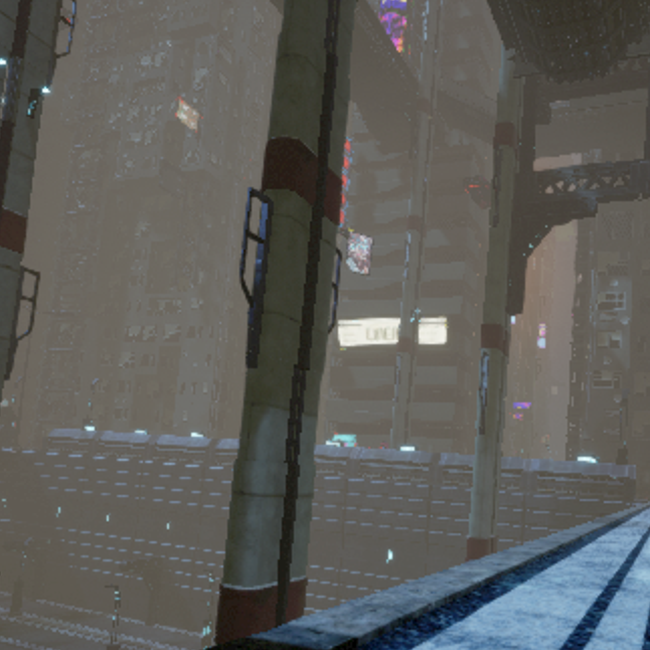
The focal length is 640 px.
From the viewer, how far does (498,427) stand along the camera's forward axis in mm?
26941

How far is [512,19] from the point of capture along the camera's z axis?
24291mm

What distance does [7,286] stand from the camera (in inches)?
789

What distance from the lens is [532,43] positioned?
945 inches

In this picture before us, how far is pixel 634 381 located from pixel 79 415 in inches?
2283

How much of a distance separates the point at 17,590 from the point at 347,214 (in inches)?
1606

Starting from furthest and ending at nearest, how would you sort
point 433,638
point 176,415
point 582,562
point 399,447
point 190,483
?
point 176,415
point 190,483
point 399,447
point 582,562
point 433,638

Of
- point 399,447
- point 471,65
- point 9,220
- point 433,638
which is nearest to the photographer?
point 433,638

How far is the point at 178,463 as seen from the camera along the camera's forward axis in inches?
1975

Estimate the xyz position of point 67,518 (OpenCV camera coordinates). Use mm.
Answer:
(-20930, 16135, 54219)

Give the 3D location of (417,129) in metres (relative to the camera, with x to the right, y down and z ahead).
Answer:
(7.03, -14.04, 49.01)

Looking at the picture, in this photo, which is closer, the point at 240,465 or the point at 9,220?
the point at 240,465

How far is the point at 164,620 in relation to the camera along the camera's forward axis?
155 feet

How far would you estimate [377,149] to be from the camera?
61511 mm

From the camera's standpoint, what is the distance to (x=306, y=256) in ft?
46.1

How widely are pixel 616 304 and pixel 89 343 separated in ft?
185

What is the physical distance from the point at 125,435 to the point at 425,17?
131 ft

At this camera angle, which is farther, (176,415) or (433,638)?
(176,415)

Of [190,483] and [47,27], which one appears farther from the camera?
[190,483]

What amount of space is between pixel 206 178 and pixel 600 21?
178ft

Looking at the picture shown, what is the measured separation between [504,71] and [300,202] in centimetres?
1975

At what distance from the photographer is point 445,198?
5682cm

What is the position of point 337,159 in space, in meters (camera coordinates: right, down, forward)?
(0.36, -3.66, 15.34)
